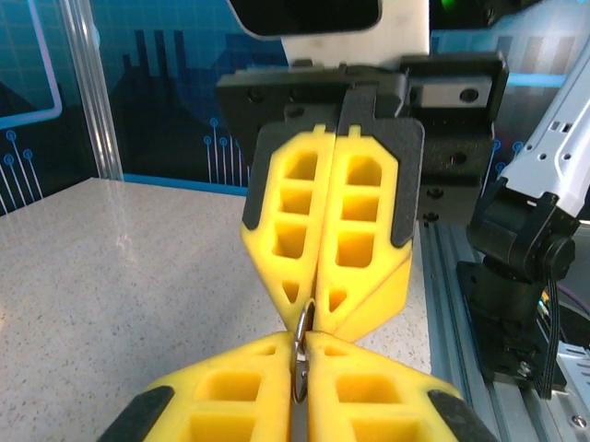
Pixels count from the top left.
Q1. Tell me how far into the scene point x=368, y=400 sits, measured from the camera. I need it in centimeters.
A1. I'd say 7.3 cm.

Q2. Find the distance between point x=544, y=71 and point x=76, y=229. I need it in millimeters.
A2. Best guess: 796 mm.

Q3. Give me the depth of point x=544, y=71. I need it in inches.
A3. Roughly 22.3 in from the viewpoint.

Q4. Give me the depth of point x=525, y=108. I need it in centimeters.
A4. It's 59.4 cm away.

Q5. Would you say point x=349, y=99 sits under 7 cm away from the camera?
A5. nope

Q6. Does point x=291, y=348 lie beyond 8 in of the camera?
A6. nope

